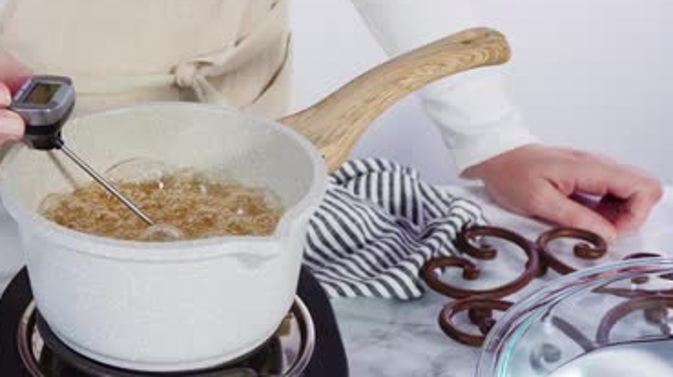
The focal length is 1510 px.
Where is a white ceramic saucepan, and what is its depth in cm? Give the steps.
Position in the image: (217, 270)
Edge pixels: (42, 314), (502, 37)
Span in pixels = √((502 − 42)² + (314 − 37)²) = 537 px
True span ≈ 27.6 cm
Distance from the camera = focal length × true span / span in pixels = 1510 × 27.6 / 537 = 77.6 cm
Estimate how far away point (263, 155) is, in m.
0.85
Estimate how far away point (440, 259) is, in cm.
96.7
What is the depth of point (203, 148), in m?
0.87
